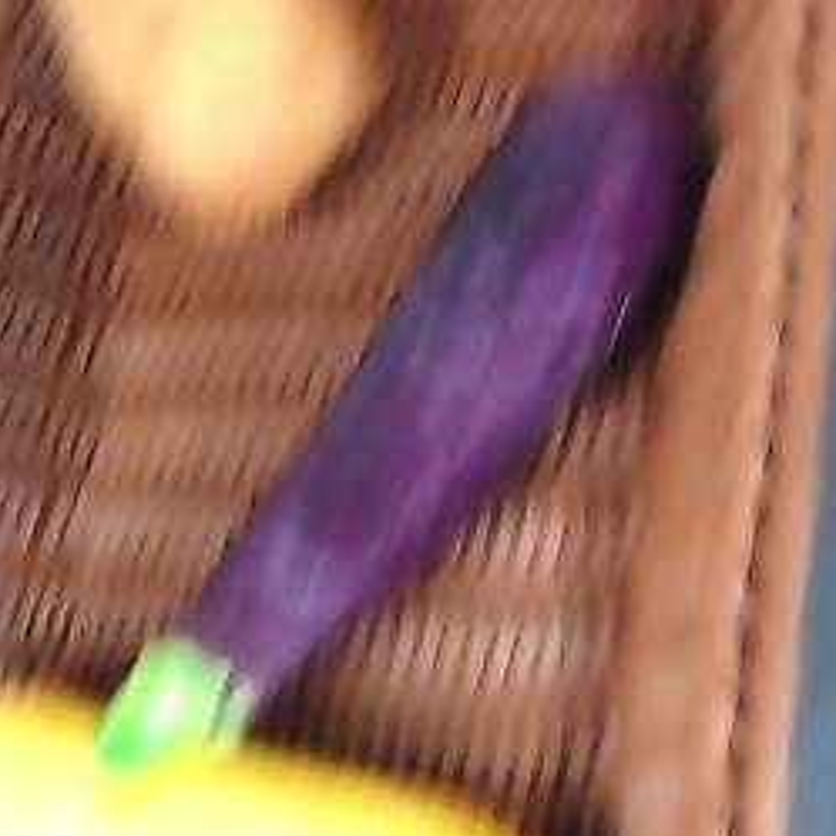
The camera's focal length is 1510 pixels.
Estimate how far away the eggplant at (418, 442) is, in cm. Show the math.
Actual span ≈ 14.7 cm
Edges: (213, 739), (670, 80)
Span in pixels = √((670 − 213)² + (739 − 80)²) = 802 px
Depth = focal length × actual span / span in pixels = 1510 × 14.7 / 802 = 27.7 cm
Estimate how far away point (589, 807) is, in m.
0.299
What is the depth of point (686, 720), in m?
0.254
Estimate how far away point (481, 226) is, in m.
0.279
